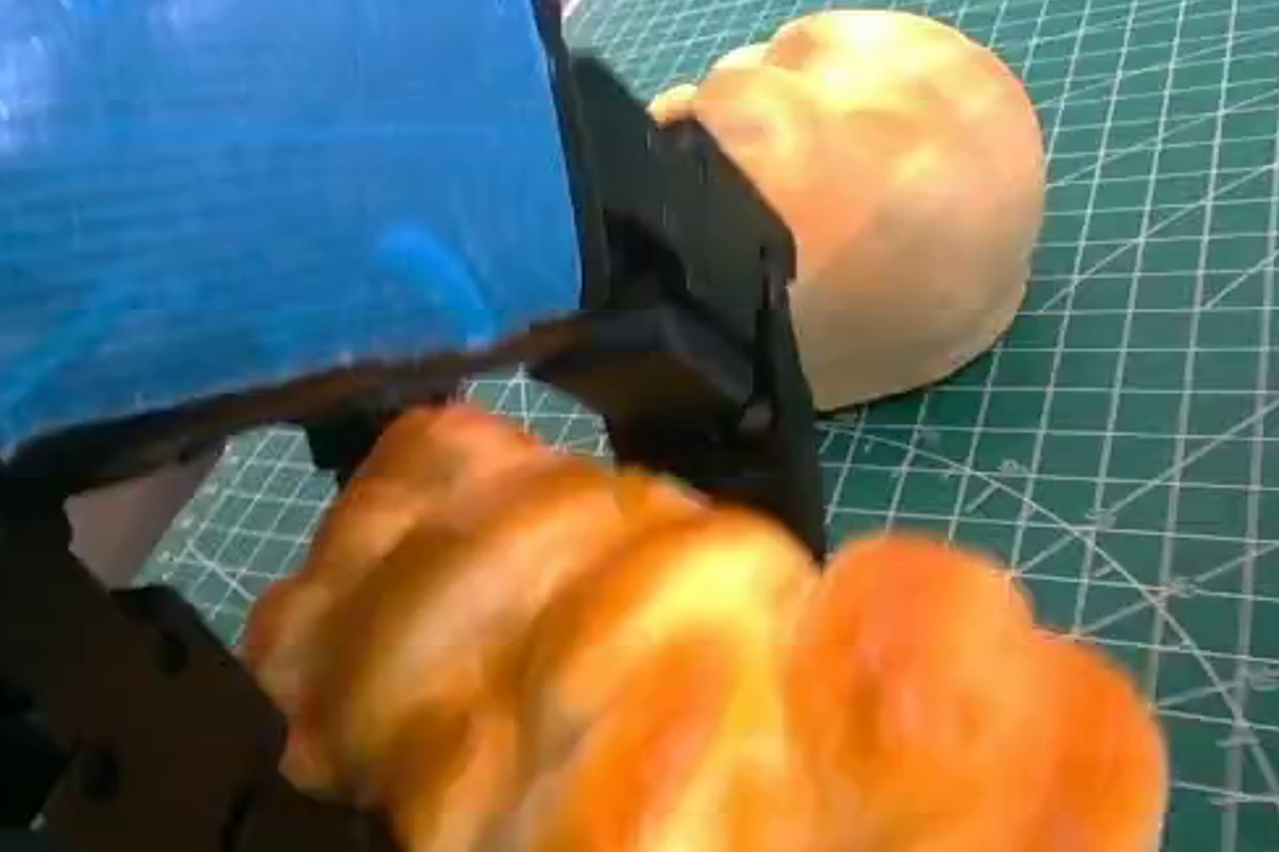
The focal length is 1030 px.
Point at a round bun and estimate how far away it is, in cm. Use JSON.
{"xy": [884, 129], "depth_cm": 15.6}
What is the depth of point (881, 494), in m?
0.17
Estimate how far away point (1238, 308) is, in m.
0.16
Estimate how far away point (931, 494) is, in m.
0.16
